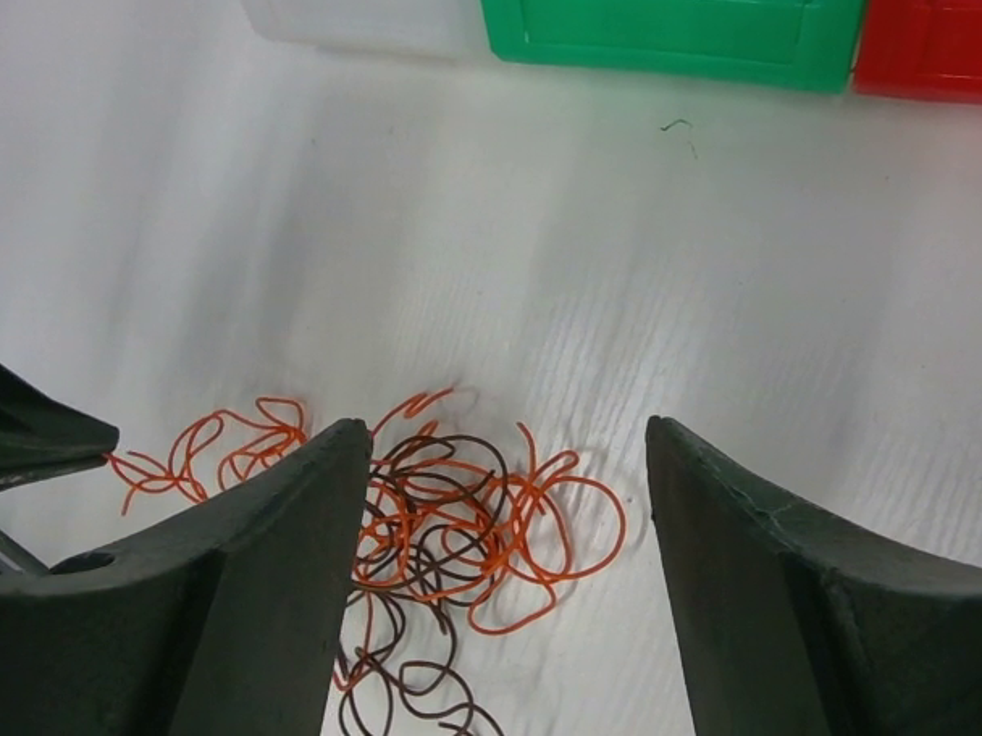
### Distance, please: fingertips to the white bin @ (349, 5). I need it in cm.
20.5

